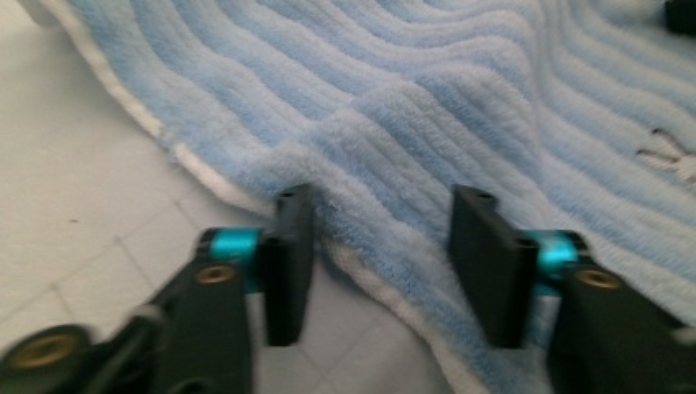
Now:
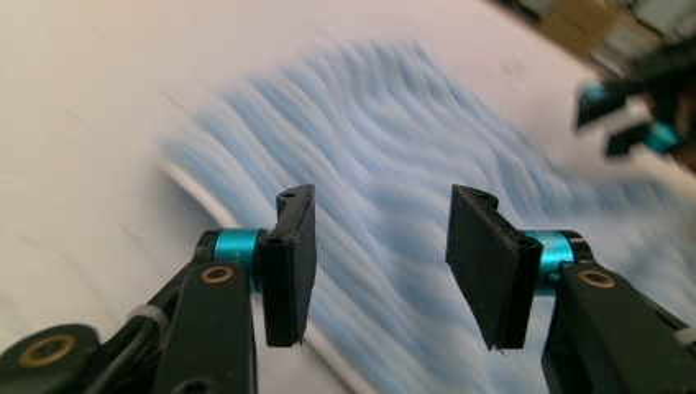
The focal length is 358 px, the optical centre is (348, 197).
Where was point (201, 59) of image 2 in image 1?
out of view
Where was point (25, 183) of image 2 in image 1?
[64, 156]
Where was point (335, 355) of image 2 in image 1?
[433, 335]
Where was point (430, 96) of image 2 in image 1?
out of view
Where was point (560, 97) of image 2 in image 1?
out of view
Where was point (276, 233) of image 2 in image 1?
on the gripper
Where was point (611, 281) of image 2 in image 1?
on the gripper
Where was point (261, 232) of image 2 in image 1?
on the gripper
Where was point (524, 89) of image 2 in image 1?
out of view
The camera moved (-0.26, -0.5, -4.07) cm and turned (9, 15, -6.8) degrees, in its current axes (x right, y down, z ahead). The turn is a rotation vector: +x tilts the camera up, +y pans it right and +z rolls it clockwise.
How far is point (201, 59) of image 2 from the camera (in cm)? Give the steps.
Match in image 1: out of view, so can't triangulate
Depth by eye ~ 22.0 cm
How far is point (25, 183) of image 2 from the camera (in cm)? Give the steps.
Match in image 1: (64, 156)
Lens distortion: small
Corrected for the turn = (64, 156) rotated by (-9, -15, 6.8) degrees = (-120, 159)
Disparity in x = -120 - 25 = -145 px
Pixels from centre = -120 - 348 = -468 px
Depth = (focal length * move right - pixels from centre * move ahead) / disparity = (358 * (-0.26) - (-468) * (-4.07)) / (-145) = (-93.08 - 1904.76) / (-145) = -1997.84 / (-145) = 13.8 cm
